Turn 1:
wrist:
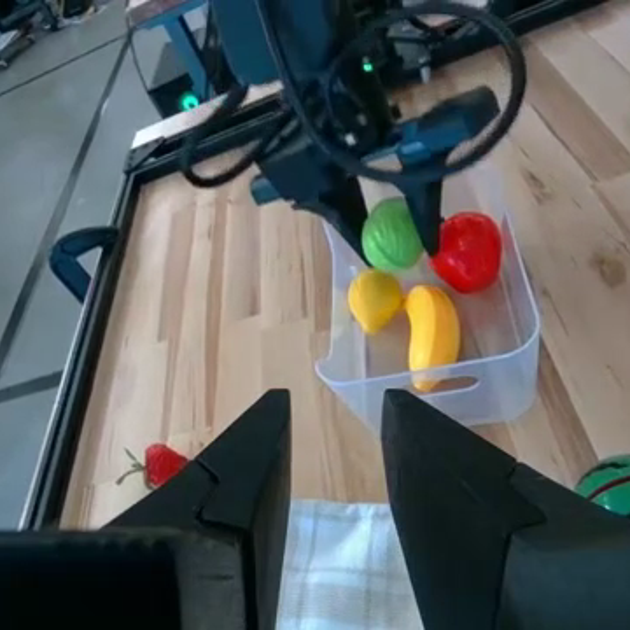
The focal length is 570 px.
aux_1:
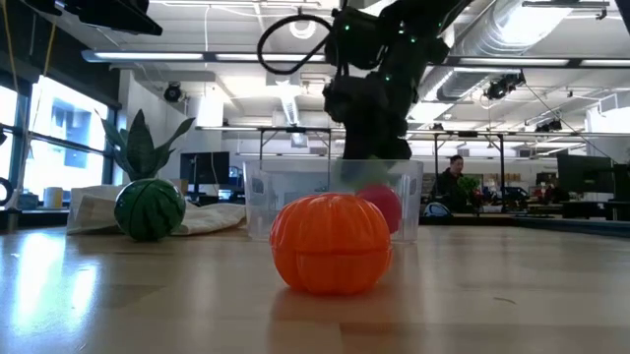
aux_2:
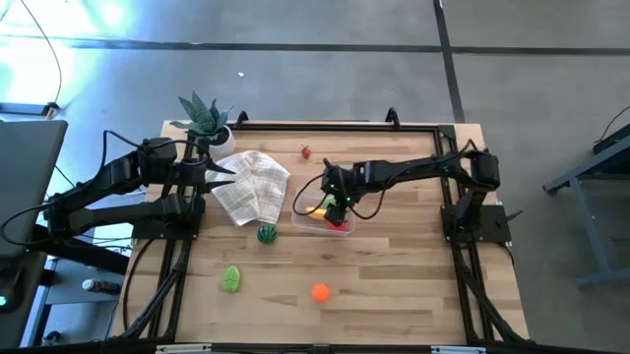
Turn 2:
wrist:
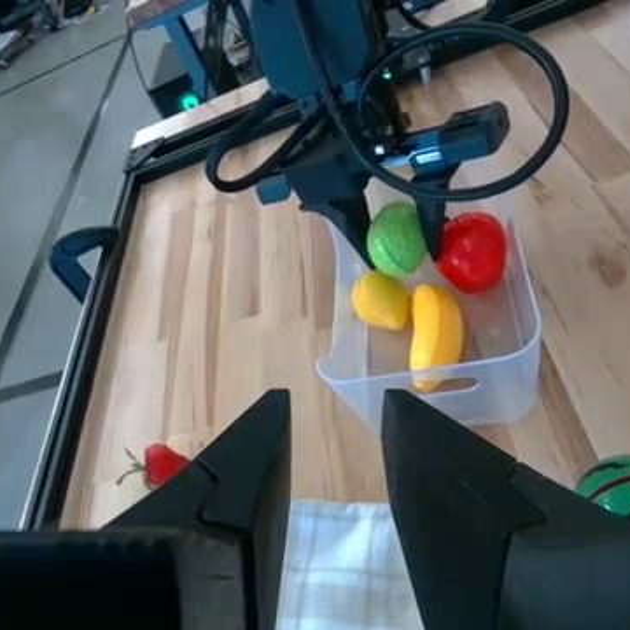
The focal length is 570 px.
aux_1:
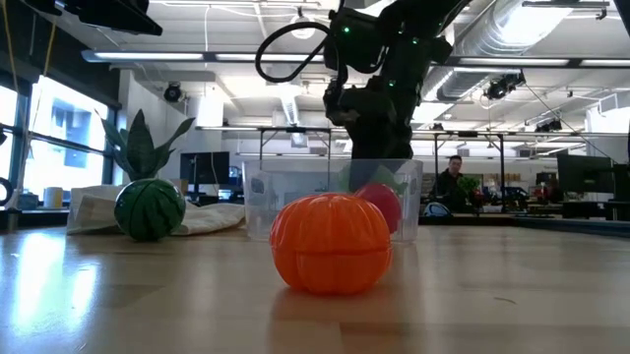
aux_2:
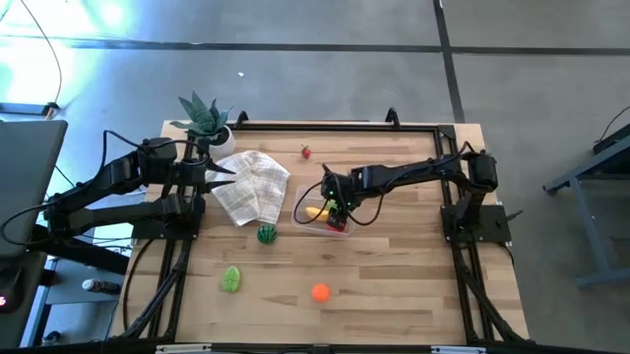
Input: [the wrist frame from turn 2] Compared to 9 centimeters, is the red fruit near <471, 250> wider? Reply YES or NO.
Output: NO
